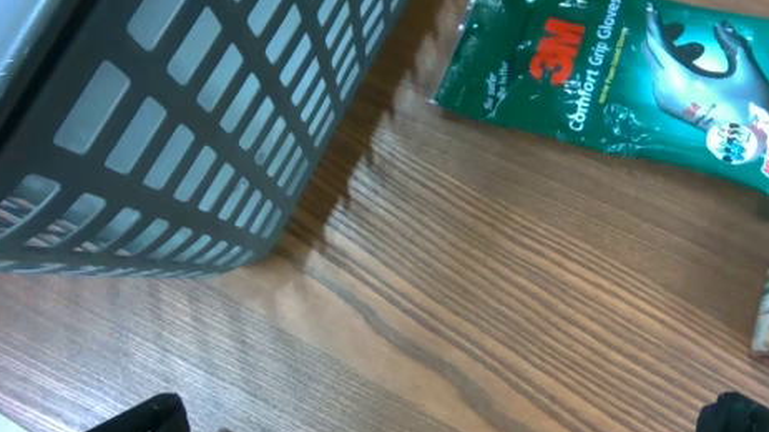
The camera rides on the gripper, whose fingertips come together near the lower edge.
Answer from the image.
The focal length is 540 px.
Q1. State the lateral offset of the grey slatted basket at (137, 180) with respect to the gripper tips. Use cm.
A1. left by 11.0 cm

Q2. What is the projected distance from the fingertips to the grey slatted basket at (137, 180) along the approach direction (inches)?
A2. about 4.2 in

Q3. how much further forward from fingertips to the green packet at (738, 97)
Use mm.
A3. about 301 mm

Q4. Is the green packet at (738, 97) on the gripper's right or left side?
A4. right

